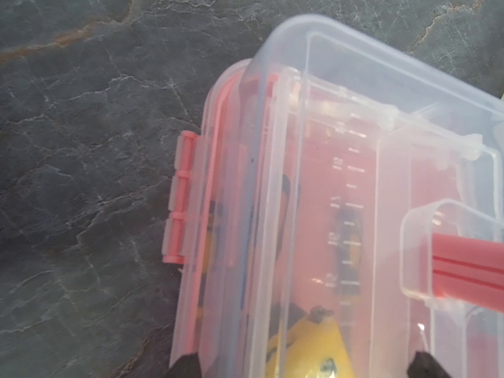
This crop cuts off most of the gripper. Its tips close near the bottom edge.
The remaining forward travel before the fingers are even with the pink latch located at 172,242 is 0.078 m.
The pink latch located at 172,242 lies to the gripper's left.
